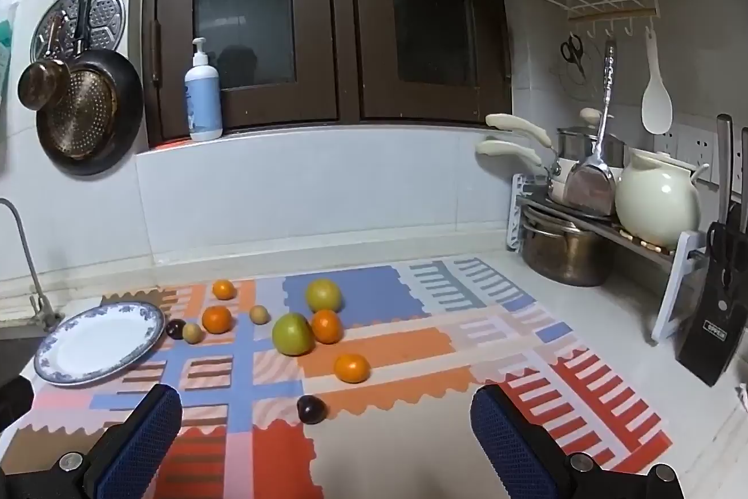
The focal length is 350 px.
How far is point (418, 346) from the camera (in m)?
0.41
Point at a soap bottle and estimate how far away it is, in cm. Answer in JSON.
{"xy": [202, 80], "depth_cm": 48.3}
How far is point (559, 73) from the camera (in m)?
0.53
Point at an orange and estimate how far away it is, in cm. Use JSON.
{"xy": [326, 322], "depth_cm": 41.0}
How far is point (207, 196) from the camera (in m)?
0.56
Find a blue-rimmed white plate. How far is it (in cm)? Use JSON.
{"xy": [91, 346], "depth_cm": 42.0}
